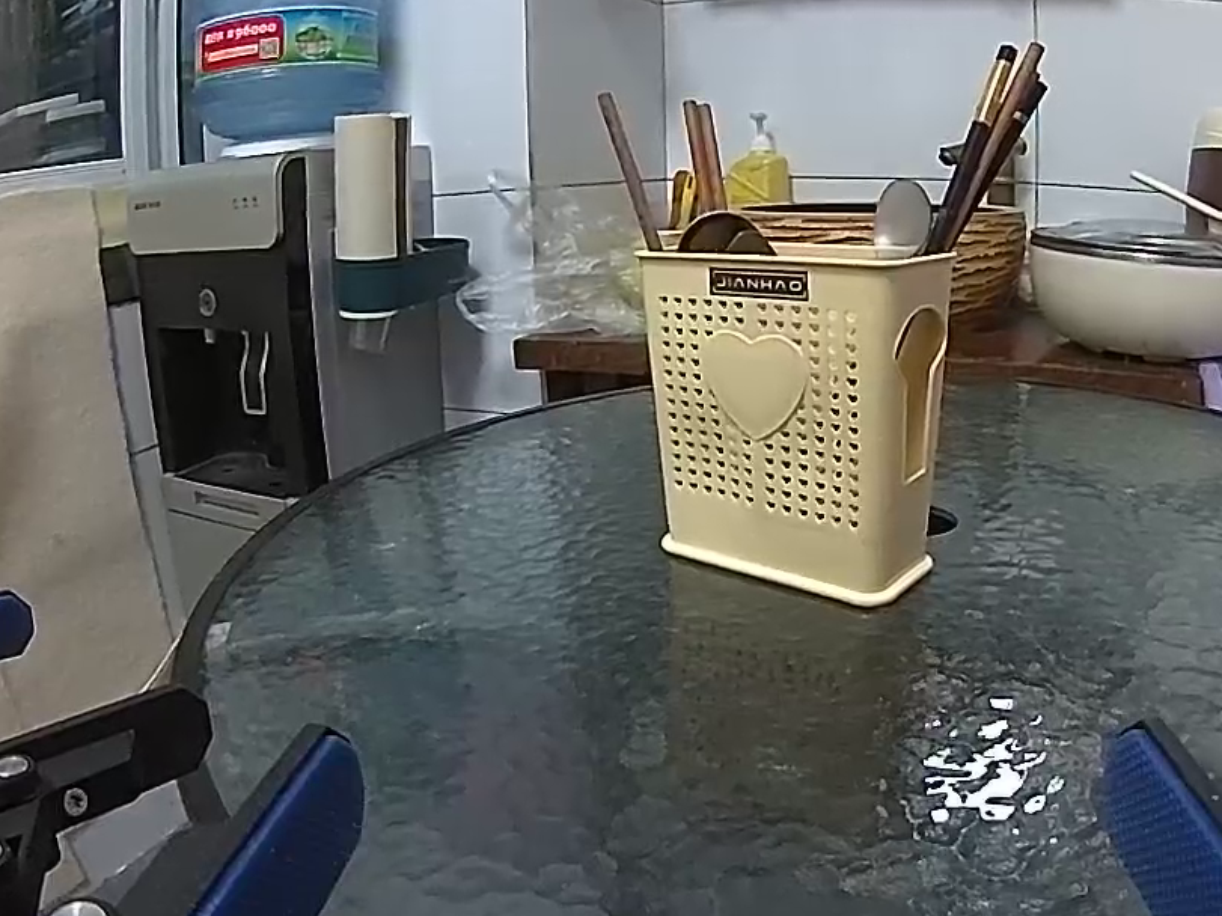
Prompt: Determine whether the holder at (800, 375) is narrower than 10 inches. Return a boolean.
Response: True

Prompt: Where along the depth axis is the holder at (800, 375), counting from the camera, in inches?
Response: 16.0

